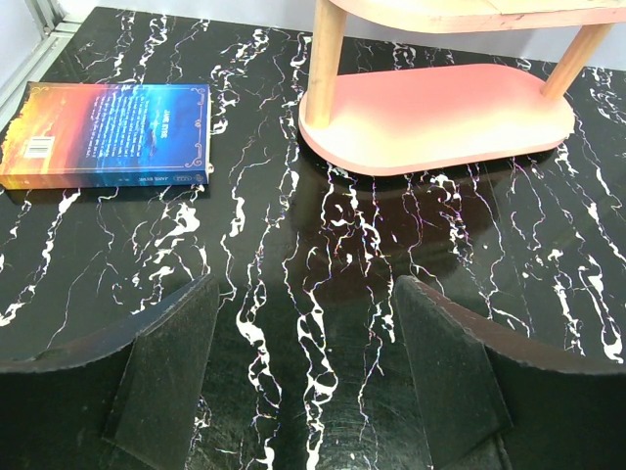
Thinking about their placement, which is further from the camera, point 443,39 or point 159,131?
point 443,39

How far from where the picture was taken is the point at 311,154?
0.47 metres

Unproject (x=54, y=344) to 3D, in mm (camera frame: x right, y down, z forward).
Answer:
(-216, 87, 313)

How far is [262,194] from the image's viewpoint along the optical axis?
42.6 cm

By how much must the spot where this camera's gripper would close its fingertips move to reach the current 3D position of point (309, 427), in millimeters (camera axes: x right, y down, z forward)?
(-2, 129, 148)

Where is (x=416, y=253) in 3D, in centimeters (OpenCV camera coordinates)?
(10.7, 1.5, 40.3)

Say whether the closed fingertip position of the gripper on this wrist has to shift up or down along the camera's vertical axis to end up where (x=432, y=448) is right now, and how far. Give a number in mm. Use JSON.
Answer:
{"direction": "down", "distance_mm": 42}

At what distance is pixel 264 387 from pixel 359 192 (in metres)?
0.24

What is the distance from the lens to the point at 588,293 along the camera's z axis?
39.7cm

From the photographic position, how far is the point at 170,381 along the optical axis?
10.0 cm

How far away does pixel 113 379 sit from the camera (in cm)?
7.1

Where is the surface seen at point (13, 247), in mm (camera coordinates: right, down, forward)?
(-286, 8, 358)

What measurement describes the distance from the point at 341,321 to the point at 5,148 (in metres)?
0.39

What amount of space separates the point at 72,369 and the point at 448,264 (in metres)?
0.38

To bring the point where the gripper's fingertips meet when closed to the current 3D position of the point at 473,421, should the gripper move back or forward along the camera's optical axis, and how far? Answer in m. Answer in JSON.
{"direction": "back", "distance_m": 0.066}

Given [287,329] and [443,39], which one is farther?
[443,39]

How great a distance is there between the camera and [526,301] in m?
0.38

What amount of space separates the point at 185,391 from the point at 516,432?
87mm

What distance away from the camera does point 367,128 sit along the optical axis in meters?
0.46

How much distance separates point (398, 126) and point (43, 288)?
1.364 feet

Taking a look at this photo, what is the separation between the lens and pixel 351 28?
2.073 feet

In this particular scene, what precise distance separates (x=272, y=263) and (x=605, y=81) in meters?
0.67

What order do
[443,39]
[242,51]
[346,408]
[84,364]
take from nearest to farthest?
1. [84,364]
2. [346,408]
3. [242,51]
4. [443,39]

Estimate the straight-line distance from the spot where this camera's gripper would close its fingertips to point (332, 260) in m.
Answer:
0.24

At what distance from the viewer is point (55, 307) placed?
330 mm

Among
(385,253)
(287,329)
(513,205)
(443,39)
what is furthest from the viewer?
(443,39)

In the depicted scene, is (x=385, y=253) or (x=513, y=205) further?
(x=513, y=205)
